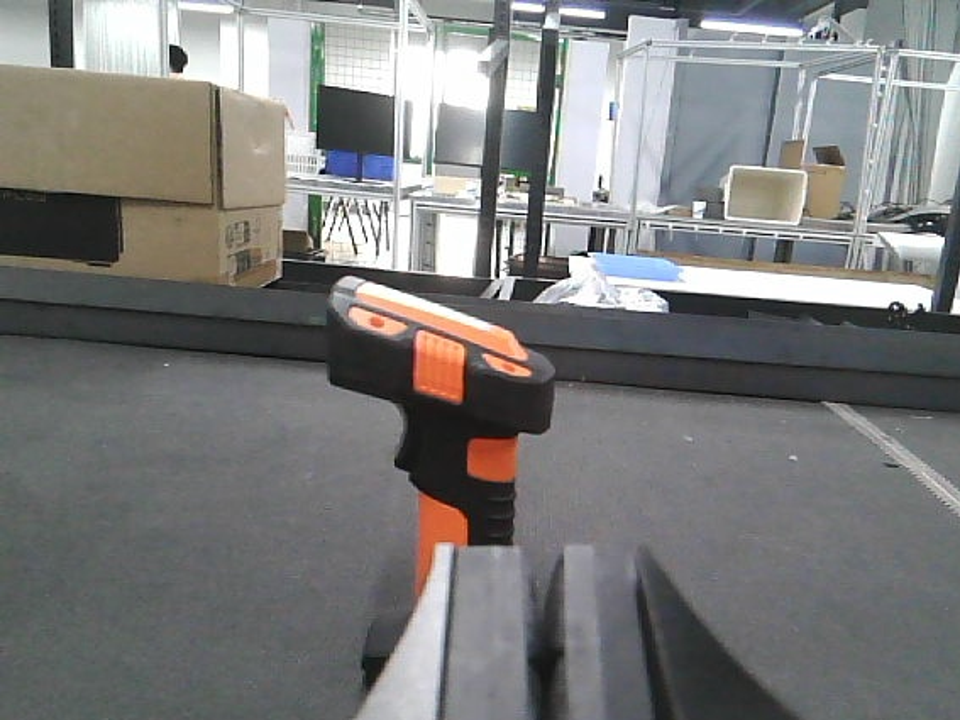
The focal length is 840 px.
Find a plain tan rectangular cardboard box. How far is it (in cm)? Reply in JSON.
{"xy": [80, 131], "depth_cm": 92.0}
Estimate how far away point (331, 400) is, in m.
0.817
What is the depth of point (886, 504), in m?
0.669
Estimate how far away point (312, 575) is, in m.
0.493
